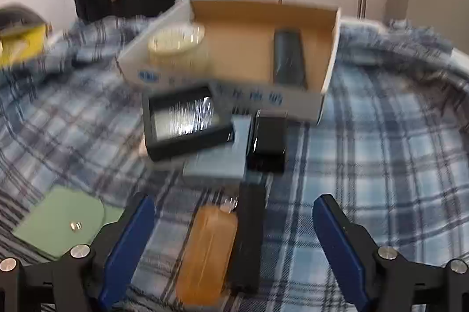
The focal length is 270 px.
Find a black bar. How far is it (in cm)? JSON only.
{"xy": [249, 239], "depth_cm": 14.7}
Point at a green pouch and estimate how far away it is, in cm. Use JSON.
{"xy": [66, 222], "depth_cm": 18.0}
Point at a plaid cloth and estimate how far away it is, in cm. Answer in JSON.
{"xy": [409, 167], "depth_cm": 20.1}
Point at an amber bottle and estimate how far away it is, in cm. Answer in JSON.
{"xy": [207, 255], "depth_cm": 13.2}
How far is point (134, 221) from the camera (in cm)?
8.8
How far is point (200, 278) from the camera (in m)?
0.126
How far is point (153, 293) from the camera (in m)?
0.154
